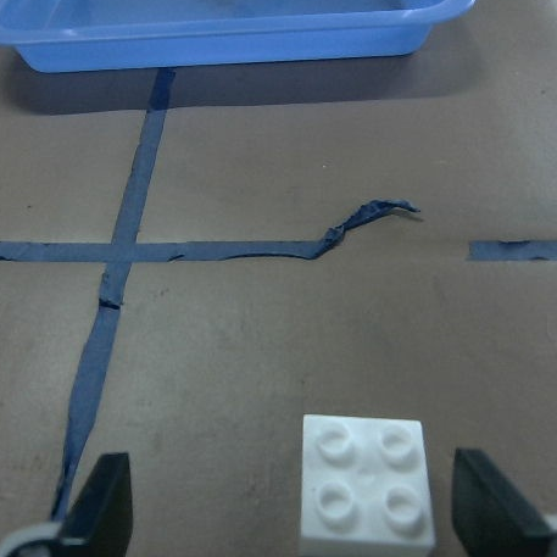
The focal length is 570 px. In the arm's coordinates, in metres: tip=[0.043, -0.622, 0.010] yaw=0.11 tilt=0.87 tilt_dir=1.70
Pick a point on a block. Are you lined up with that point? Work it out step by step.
Block: pixel (365, 483)
Going straight down, the gripper lands at: (288, 478)
Offset right in the picture ~ 0.019 m
Offset up in the picture ~ -0.010 m
Picture right, in the arm's axes = (cos(yaw), sin(yaw)) = (cos(0.11), sin(0.11)) = (0.994, 0.110)
Picture up, in the arm's axes = (-sin(yaw), cos(yaw)) = (-0.110, 0.994)
Move = offset right * picture right + offset up * picture up = 0.019 * (0.994, 0.110) + (-0.010) * (-0.110, 0.994) = (0.020, -0.008) m
Target = tip + move = (0.043, -0.622) + (0.020, -0.008) = (0.063, -0.630) m
Length of the move = sqrt(0.020**2 + (-0.008)**2) = 0.022 m
Lined up (within 0.02 m)? 0.022 >= 0.02, so no
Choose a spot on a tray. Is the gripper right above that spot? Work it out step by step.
Tray: pixel (284, 21)
Going straight down, the gripper lands at: (288, 478)
Offset right in the picture ~ 0.009 m
Offset up in the picture ~ 0.203 m
Picture right, in the arm's axes = (cos(yaw), sin(yaw)) = (cos(0.11), sin(0.11)) = (0.994, 0.110)
Picture up, in the arm's axes = (-sin(yaw), cos(yaw)) = (-0.110, 0.994)
Move = offset right * picture right + offset up * picture up = 0.009 * (0.994, 0.110) + 0.203 * (-0.110, 0.994) = (-0.013, 0.203) m
Target = tip + move = (0.043, -0.622) + (-0.013, 0.203) = (0.030, -0.419) m
Length of the move = sqrt((-0.013)**2 + 0.203**2) = 0.203 m
Lined up (within 0.02 m)? 0.203 >= 0.02, so no
